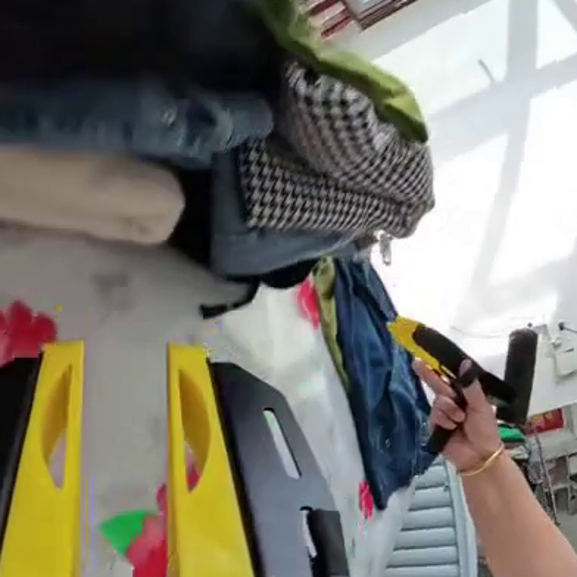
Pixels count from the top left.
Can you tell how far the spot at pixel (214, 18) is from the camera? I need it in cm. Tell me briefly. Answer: From the lens, the spot at pixel (214, 18) is about 22.2 cm away.
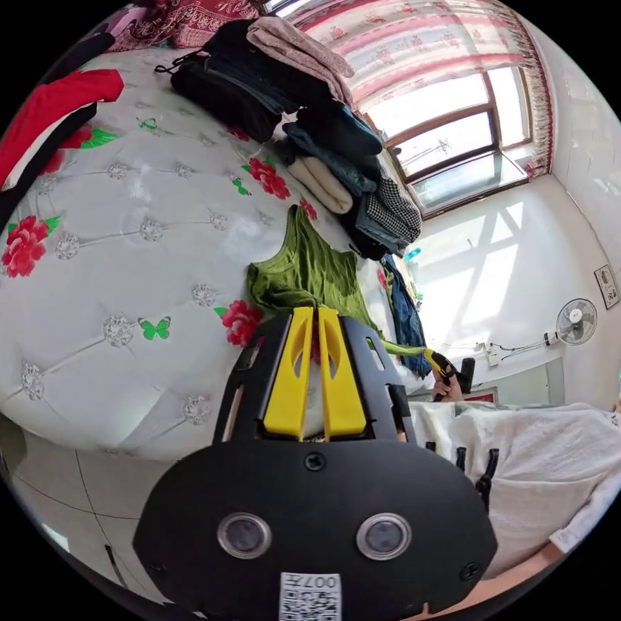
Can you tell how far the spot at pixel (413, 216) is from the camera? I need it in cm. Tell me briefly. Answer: From the lens, the spot at pixel (413, 216) is about 60.3 cm away.
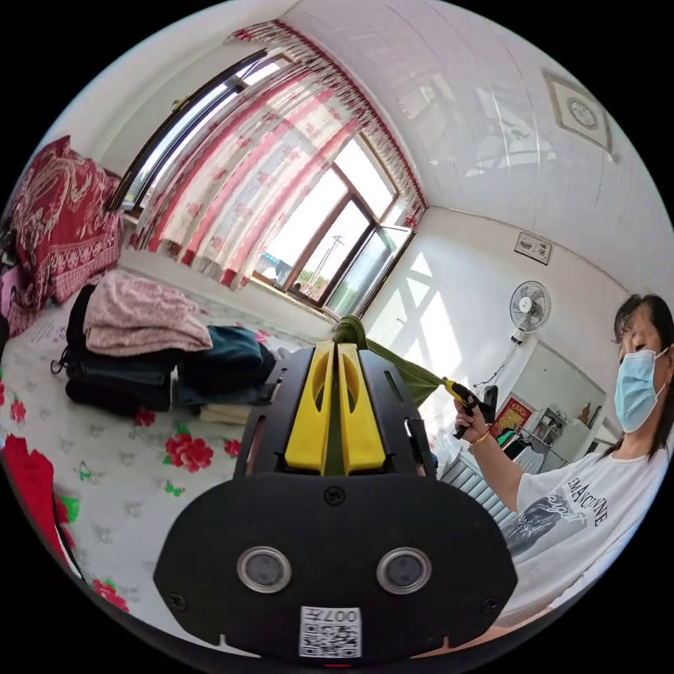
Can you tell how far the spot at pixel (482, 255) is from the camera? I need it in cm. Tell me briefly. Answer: From the lens, the spot at pixel (482, 255) is about 171.8 cm away.
